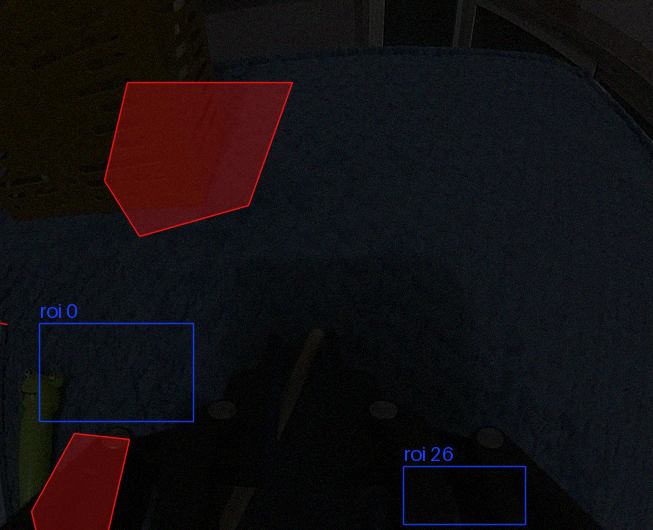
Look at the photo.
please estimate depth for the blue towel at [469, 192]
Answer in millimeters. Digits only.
176
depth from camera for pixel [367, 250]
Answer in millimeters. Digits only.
153
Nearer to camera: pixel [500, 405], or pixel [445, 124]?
pixel [500, 405]
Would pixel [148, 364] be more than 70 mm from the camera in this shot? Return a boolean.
true
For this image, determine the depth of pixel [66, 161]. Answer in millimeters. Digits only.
136
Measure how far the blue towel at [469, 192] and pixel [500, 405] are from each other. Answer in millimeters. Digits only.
111
